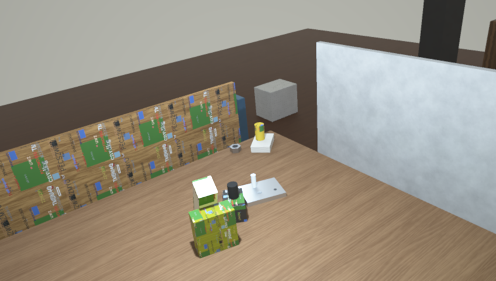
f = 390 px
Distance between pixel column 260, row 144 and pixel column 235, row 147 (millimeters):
81 mm
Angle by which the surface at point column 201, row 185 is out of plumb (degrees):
66 degrees
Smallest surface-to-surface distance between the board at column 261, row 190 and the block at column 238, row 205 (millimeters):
5 mm
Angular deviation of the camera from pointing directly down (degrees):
64 degrees
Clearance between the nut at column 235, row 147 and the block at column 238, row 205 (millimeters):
280 mm
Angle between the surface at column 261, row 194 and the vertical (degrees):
86 degrees
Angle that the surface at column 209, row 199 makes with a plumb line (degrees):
24 degrees
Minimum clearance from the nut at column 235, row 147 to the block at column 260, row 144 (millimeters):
35 mm
